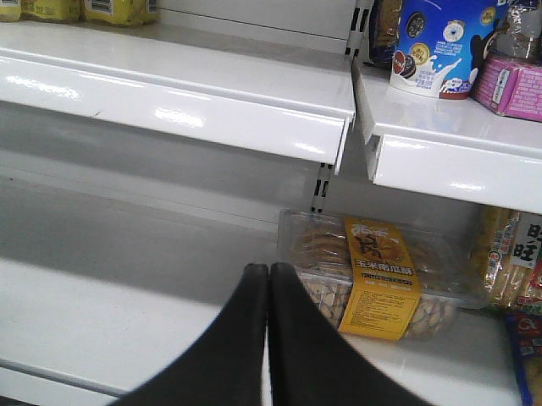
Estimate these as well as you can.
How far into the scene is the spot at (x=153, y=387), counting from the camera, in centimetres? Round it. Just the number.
6
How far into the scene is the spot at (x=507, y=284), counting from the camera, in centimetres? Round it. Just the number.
57
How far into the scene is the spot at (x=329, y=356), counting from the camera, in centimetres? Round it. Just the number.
7
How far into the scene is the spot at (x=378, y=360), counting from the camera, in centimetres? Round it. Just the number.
47
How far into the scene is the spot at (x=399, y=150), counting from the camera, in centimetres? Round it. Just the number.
23
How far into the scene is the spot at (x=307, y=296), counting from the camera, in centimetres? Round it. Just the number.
10
